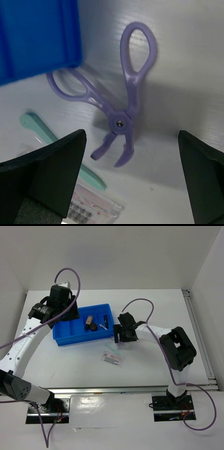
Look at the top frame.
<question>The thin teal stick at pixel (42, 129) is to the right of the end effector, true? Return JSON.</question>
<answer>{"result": false}</answer>
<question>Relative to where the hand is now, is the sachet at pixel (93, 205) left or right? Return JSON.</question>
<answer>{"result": "left"}</answer>
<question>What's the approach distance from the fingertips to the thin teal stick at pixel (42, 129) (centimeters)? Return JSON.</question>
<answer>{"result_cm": 1.3}</answer>
